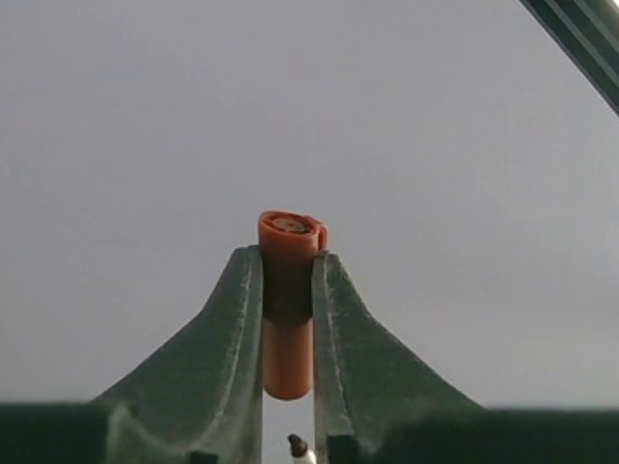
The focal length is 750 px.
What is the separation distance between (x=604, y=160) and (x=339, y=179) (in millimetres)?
321

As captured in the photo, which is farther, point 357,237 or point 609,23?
point 609,23

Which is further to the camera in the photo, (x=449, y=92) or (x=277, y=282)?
(x=449, y=92)

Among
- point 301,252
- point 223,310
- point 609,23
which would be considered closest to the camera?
point 223,310

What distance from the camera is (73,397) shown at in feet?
2.739

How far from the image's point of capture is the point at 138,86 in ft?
2.848

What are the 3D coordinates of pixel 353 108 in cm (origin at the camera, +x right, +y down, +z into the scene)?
(5.3, -14.8, 88.2)

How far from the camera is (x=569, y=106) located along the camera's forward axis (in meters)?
0.898

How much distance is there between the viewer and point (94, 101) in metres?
0.863

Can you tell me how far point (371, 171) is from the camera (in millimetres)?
877

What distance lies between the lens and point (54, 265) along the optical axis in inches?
33.29

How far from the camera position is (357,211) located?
0.873m

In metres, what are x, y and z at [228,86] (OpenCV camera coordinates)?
(-0.096, -0.174, 0.875)

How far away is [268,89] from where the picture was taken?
878mm

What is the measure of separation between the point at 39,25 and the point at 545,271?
0.663m

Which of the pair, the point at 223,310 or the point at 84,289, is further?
the point at 84,289

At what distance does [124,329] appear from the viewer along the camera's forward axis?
846 millimetres

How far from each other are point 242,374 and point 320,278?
0.129 ft

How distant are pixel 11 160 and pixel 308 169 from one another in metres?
0.342

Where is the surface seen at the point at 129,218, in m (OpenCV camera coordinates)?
(-0.206, -0.017, 0.856)

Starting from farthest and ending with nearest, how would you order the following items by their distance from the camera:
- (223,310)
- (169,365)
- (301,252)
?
(301,252)
(223,310)
(169,365)

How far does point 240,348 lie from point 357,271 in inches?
30.52

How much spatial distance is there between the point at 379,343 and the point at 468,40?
856 mm
